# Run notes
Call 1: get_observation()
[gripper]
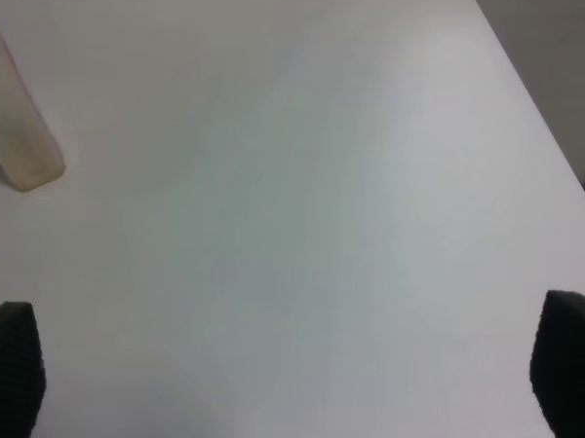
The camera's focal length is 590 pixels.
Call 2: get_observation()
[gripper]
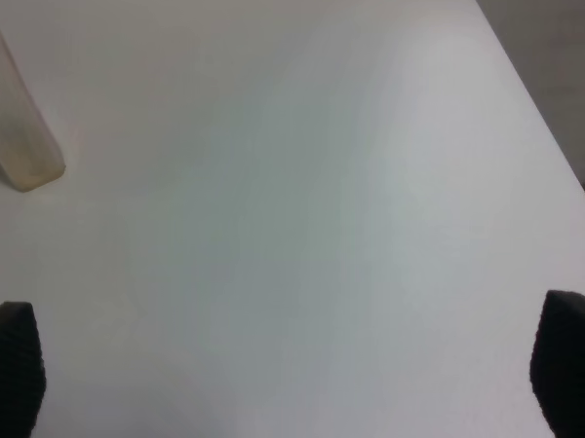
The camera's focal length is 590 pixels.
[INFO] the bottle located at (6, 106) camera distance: 0.446 m
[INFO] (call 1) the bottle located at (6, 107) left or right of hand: left
